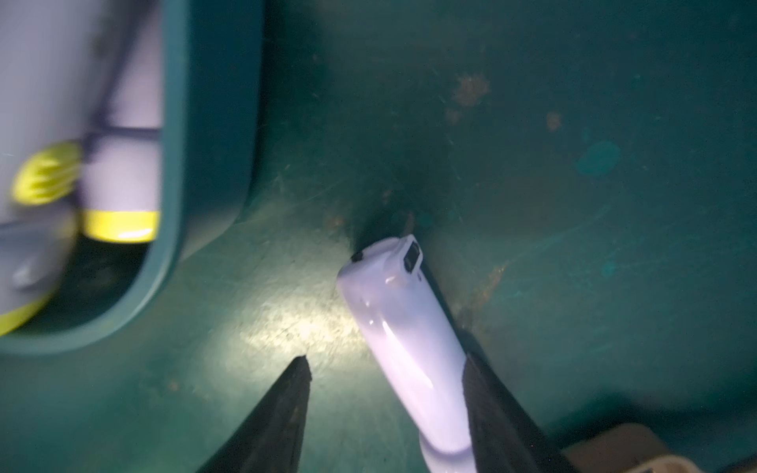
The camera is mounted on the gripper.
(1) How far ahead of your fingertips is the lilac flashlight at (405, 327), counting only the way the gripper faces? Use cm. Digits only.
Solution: 1.9
